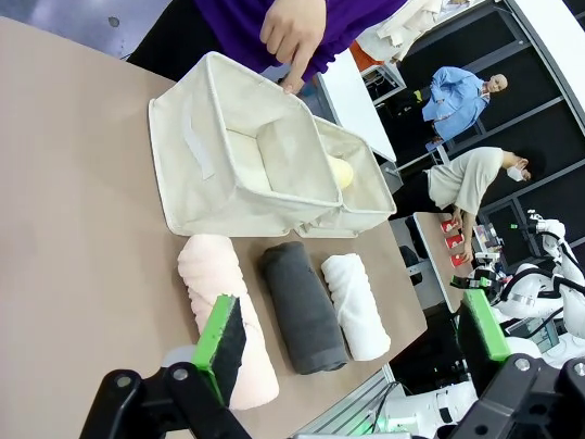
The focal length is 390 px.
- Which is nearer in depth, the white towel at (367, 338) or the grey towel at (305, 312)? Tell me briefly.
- Going with the grey towel.
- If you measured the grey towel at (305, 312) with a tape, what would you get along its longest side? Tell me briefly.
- It comes to about 7.8 inches.
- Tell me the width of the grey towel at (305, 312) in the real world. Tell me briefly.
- 3.4 inches, roughly.
